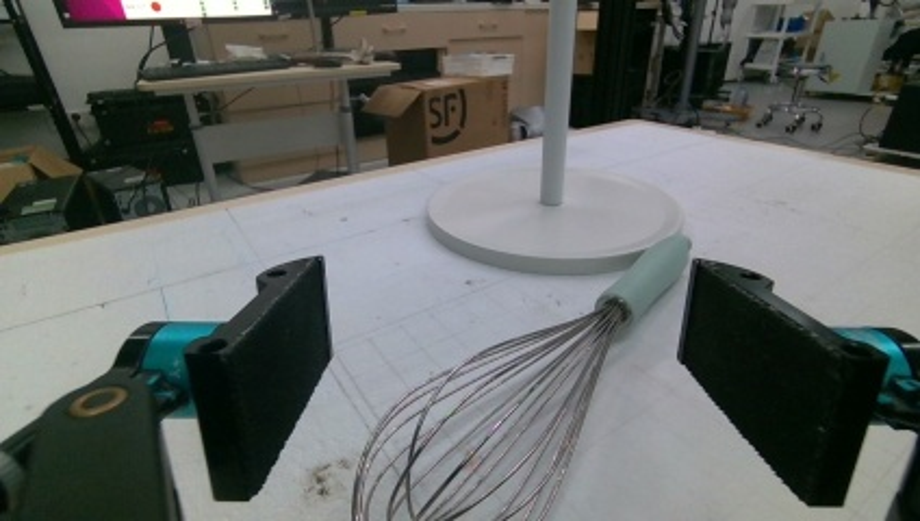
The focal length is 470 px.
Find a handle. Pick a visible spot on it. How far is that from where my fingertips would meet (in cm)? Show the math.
Where the fingertips would meet: at (500, 291), depth ≈ 11.4 cm
Handle: at (656, 270), depth ≈ 27.5 cm
Forward = object depth - fingertip depth = 27.5 - 11.4 = 16.1 cm
Right of the fingertips ≈ 10.5 cm
Down from the fingertips ≈ -0.2 cm
Distance = sqrt(forward^2 + right^2 + down^2) = sqrt(16.1^2 + 10.5^2 + (-0.2)^2) = 19.2 cm
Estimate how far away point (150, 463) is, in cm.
4.8
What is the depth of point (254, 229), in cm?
39.7
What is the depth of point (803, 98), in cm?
407.8
